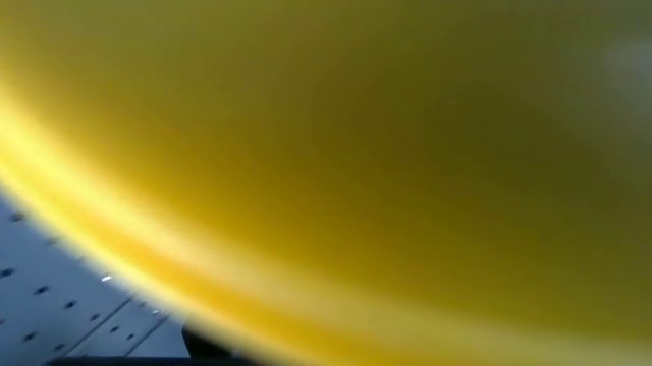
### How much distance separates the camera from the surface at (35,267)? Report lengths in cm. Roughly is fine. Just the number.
17

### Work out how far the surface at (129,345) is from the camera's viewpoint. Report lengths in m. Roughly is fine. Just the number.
0.24

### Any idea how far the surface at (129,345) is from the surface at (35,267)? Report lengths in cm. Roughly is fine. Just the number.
10

